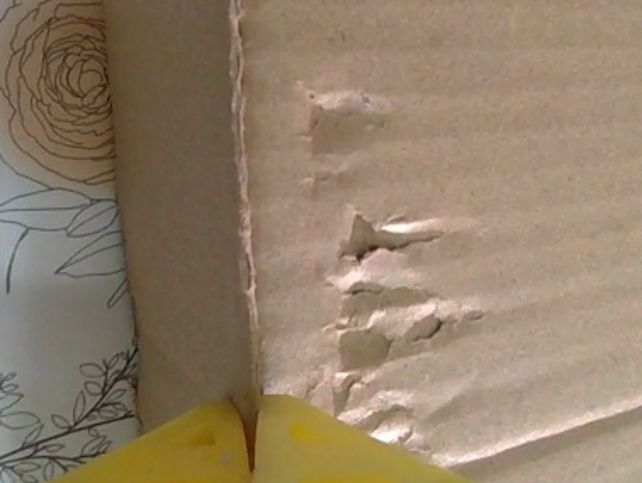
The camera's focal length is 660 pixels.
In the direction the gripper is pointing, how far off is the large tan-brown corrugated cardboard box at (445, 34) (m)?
0.066 m
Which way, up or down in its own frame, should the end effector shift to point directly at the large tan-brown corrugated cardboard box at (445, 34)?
Up
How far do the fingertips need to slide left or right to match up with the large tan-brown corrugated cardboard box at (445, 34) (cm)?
Right 3.9 cm
